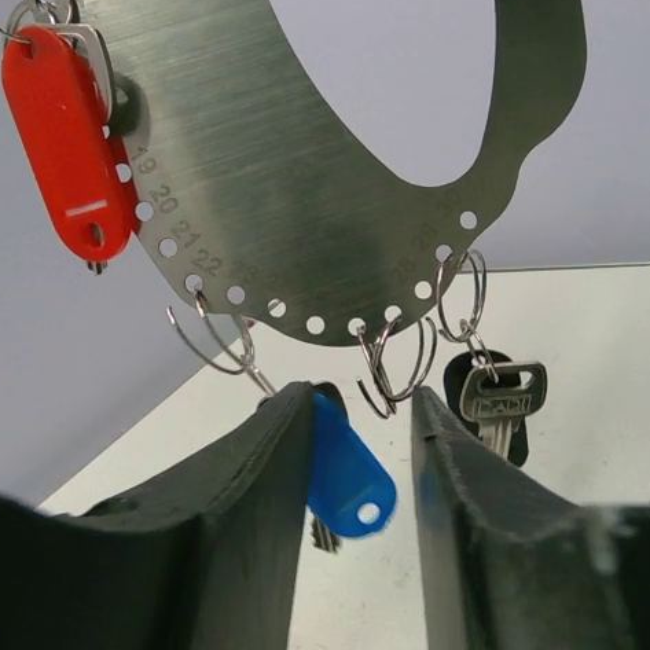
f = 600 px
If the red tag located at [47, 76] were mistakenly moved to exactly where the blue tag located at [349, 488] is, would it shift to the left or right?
right
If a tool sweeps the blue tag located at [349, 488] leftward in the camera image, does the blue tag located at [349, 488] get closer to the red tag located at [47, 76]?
yes
